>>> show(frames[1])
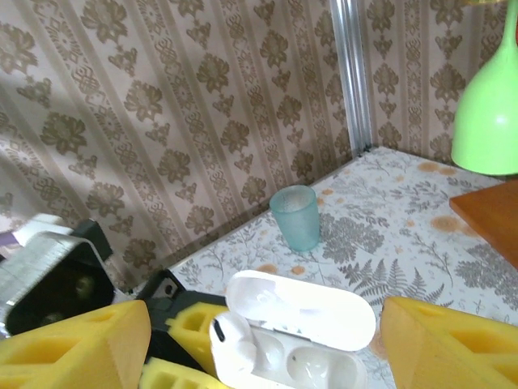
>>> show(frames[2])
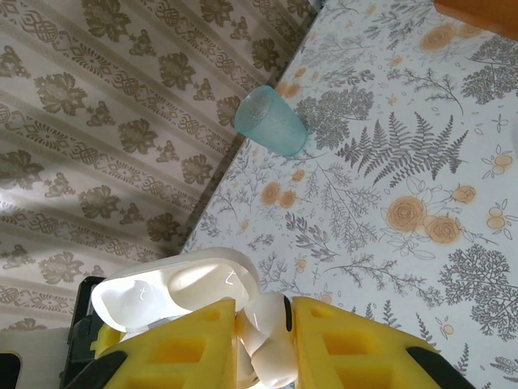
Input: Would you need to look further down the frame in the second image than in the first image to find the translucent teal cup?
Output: no
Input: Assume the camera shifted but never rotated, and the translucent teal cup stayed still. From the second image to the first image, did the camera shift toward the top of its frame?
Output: yes
